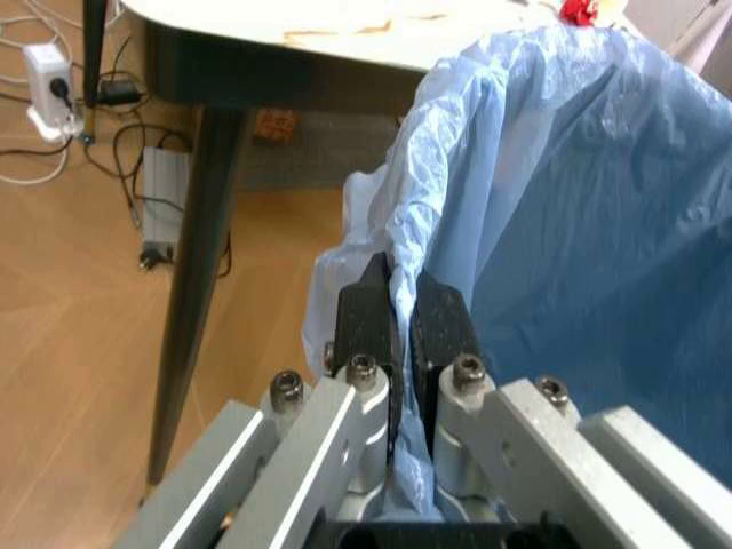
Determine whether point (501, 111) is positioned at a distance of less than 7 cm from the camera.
No.
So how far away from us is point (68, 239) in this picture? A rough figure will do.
Roughly 87 cm.
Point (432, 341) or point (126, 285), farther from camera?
Point (126, 285).
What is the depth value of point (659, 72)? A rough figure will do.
Roughly 15 cm.
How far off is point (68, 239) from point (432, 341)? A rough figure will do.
Roughly 106 cm.
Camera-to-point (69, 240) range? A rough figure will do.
Roughly 87 cm.
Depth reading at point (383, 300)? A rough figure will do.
Roughly 11 cm.
